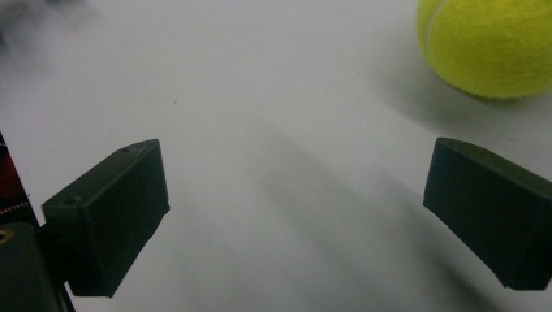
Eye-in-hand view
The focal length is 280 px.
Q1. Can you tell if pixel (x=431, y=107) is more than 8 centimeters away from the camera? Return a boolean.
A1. True

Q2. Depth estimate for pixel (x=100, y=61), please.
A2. That's 22.9 centimeters.

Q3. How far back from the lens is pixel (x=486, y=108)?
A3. Approximately 12.0 centimeters.

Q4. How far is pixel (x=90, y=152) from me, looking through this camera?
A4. Close to 18.9 centimeters.

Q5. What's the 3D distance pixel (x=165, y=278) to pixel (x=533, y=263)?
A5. I get 13.5 centimeters.

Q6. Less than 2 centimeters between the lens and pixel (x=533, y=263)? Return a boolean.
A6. False

